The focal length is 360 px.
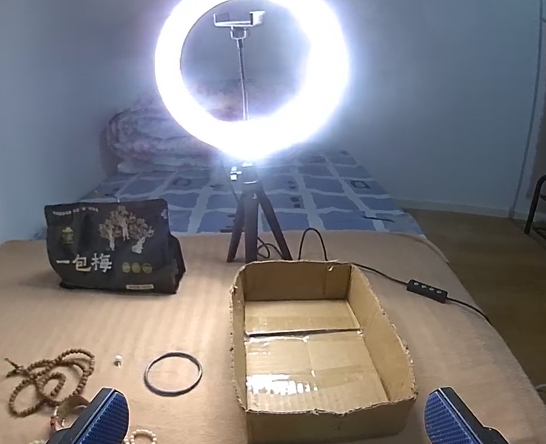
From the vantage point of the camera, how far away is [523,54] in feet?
4.91

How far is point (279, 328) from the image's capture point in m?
0.45

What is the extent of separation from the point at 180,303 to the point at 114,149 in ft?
3.05

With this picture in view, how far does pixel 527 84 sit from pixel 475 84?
0.38m

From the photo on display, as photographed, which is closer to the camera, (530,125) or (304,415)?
(304,415)

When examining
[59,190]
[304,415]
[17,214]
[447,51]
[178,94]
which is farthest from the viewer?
[447,51]

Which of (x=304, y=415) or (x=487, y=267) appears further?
(x=487, y=267)

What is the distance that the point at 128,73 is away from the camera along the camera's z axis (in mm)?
1427

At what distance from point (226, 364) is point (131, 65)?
1529 millimetres

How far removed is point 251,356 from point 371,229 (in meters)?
0.50

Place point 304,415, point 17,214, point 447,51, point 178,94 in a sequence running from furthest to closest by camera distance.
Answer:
point 447,51 → point 17,214 → point 178,94 → point 304,415

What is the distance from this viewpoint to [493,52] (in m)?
1.51

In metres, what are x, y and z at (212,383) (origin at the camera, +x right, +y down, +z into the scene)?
(-0.069, 0.179, 0.364)

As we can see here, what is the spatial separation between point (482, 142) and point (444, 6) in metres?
0.80

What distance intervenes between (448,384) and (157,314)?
0.41 m

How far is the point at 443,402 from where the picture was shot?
0.279 feet

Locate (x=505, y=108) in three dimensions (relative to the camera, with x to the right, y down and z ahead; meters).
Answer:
(1.298, -0.713, 1.640)

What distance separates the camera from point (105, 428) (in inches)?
3.15

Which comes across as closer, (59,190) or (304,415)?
(304,415)

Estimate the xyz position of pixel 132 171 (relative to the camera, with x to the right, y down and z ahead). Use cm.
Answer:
(-52.5, -20.4, 126.0)

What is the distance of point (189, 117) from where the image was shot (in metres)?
0.49

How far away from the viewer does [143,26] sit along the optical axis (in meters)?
1.43

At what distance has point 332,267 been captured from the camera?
1.642 ft
